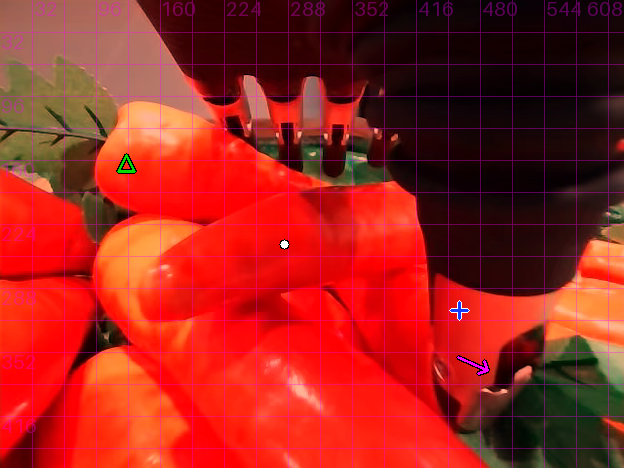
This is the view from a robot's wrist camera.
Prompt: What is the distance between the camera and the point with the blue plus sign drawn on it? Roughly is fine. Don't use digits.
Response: seven centimetres

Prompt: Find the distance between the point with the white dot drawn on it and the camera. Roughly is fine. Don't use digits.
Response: eight centimetres

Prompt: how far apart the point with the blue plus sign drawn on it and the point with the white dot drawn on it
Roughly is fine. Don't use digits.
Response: five centimetres

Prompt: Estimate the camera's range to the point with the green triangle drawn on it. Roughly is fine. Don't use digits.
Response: ten centimetres

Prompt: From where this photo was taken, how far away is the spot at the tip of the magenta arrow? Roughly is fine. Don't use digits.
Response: seven centimetres

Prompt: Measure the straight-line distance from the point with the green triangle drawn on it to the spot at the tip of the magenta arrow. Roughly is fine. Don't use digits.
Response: thirteen centimetres

